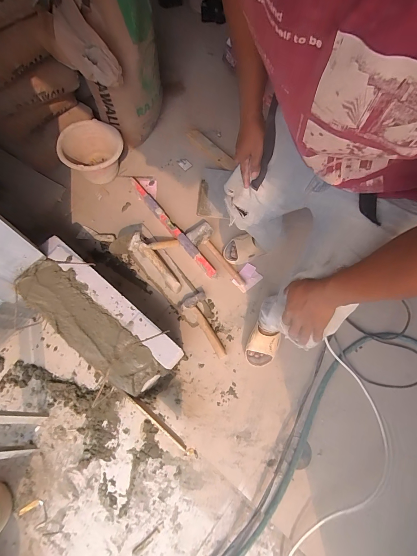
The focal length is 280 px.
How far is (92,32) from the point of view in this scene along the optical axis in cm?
88.5

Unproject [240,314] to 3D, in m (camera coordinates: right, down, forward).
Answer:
(0.127, 0.144, 1.100)

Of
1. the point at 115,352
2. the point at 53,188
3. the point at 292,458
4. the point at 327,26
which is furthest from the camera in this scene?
the point at 53,188

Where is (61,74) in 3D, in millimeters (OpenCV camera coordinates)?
(-548, -756, 1037)

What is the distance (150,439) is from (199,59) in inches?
77.65

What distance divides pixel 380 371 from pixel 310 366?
26.5cm

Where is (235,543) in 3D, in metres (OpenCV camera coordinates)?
(0.083, 0.822, 0.863)

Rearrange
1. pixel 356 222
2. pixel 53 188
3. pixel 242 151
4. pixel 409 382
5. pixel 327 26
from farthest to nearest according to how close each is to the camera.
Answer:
pixel 53 188 > pixel 409 382 > pixel 242 151 > pixel 356 222 > pixel 327 26

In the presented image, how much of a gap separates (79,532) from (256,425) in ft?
2.068

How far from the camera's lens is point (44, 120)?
3.751ft

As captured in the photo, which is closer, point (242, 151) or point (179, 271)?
point (242, 151)

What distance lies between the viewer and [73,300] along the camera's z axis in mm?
868

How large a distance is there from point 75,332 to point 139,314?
19.6 cm

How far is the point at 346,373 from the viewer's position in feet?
3.395

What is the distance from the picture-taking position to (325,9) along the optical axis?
0.586ft

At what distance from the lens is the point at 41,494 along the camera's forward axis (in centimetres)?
88.1

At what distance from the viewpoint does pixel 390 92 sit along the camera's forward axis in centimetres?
19.3

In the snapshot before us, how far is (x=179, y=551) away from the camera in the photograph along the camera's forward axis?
853mm

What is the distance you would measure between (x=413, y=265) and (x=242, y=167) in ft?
1.409

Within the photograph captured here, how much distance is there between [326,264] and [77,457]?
3.234ft

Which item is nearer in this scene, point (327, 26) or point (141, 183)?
point (327, 26)

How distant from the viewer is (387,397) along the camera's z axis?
1.007m

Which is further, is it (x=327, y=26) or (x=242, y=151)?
(x=242, y=151)
